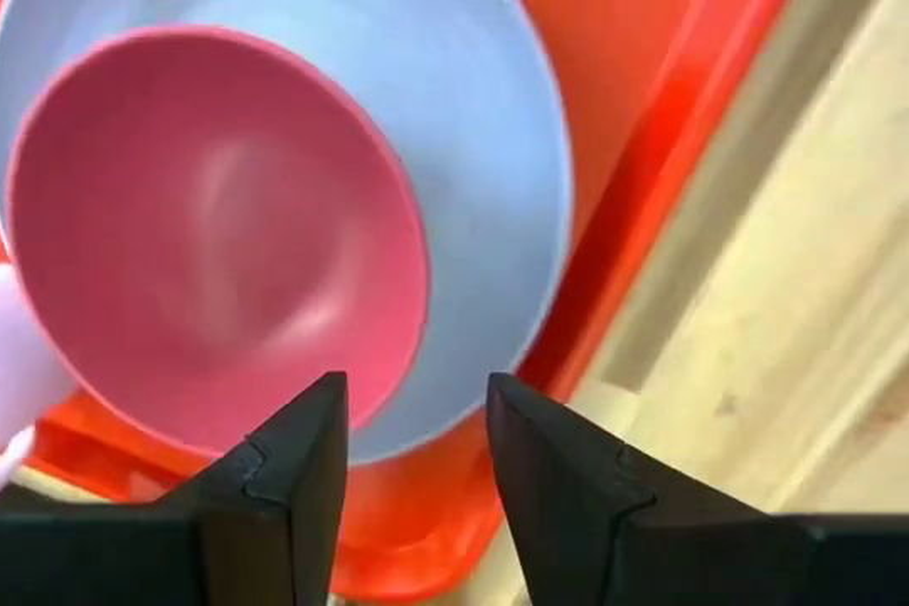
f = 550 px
Question: Figure out the distance from the fingertips to the red tray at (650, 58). Use inches.
Answer: about 7.2 in

